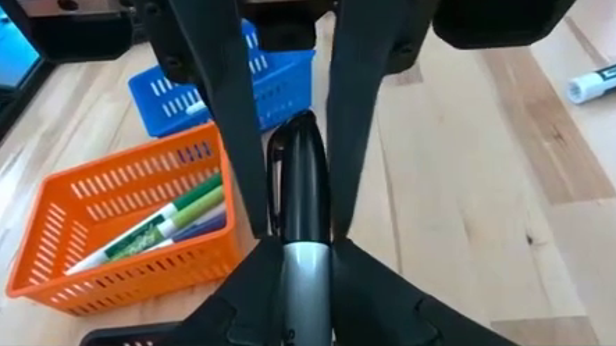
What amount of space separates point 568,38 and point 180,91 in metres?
0.350

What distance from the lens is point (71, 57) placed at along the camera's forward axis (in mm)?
161

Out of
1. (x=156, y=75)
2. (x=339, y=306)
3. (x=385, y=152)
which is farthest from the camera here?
(x=156, y=75)

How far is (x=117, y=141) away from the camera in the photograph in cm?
45.4

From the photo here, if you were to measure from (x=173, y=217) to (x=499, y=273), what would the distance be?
0.217 meters

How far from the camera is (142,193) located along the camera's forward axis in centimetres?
35.7

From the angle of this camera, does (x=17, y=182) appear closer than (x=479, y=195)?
No

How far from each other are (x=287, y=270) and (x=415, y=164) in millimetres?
255

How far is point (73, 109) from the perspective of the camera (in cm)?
52.8

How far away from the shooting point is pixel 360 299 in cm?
7.9

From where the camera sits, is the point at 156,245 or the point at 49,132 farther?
the point at 49,132

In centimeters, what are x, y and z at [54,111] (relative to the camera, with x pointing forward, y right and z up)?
(53.4, -31.5, 7.6)

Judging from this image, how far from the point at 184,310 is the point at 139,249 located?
0.056 metres

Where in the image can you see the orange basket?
(127, 228)

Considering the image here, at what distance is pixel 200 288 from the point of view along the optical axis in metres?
0.301

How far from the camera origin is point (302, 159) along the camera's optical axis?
0.363 feet

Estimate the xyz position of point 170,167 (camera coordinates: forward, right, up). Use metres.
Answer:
(0.348, -0.109, 0.004)

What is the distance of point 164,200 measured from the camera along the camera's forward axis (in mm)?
364
